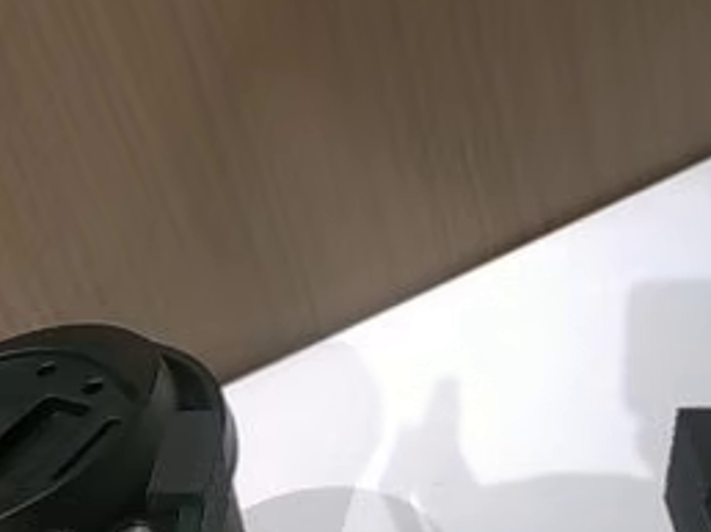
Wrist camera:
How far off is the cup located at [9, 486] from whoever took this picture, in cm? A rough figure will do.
22

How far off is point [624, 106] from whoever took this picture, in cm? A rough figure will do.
44

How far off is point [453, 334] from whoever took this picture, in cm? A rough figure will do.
40

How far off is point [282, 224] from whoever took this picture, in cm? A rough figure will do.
40

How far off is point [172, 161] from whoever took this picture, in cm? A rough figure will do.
37

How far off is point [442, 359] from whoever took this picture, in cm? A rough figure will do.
38

